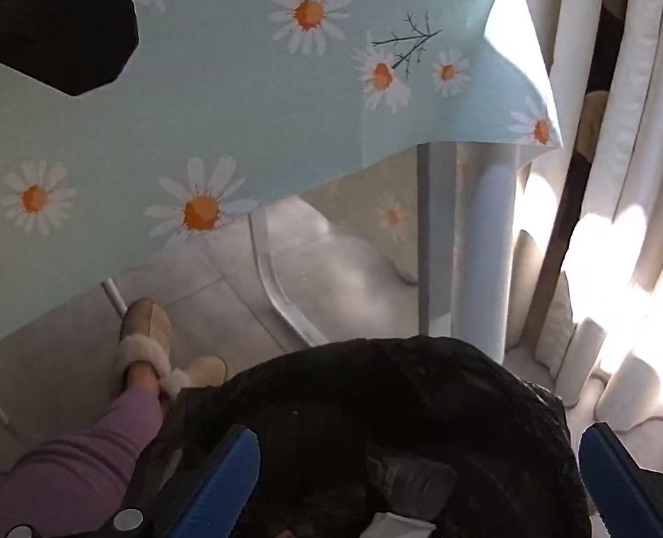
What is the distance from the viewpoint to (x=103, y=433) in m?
0.410

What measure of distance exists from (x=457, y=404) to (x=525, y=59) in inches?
11.26

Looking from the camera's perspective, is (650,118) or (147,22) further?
(650,118)

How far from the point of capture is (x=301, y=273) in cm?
118.7

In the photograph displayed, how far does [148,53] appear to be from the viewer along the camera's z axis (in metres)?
0.191

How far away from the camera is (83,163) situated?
0.198 m

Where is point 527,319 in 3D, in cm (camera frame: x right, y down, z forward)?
(41.1, 10.3, 84.9)

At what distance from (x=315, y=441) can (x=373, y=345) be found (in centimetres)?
10.0

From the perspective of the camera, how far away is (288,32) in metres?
0.228

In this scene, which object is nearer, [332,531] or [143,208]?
[143,208]

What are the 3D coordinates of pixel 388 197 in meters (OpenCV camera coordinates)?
(0.071, -0.092, 0.553)

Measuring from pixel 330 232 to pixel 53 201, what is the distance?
117.0 centimetres

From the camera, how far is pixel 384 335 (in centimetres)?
97.1

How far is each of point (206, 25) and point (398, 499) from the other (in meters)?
0.357

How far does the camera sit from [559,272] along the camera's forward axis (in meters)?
0.756

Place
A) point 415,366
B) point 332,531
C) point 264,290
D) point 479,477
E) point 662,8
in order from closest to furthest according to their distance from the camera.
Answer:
point 415,366, point 479,477, point 332,531, point 662,8, point 264,290

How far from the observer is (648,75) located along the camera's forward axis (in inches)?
17.38

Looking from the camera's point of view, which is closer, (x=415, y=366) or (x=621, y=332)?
(x=415, y=366)

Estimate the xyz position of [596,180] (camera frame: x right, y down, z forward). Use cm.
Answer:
(40.9, -15.1, 58.6)

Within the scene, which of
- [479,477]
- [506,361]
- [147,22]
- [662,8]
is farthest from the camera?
[506,361]

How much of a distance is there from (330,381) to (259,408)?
2.07 inches

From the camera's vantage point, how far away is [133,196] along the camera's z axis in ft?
0.736

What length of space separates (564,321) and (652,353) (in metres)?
0.190
